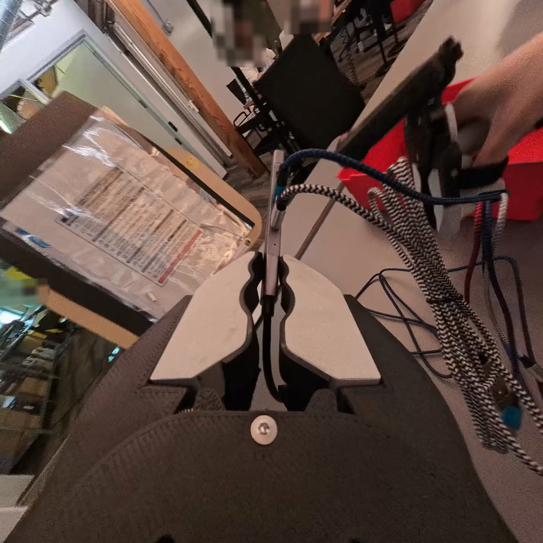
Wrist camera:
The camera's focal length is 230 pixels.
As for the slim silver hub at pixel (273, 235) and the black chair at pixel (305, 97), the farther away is the black chair.
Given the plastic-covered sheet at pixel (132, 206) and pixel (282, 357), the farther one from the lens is the plastic-covered sheet at pixel (132, 206).
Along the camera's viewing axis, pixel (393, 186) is 13.4 cm out.
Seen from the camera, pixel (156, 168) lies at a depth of 39.5 cm.
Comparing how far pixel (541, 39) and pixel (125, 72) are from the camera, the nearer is pixel (541, 39).
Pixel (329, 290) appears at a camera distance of 9.7 cm.
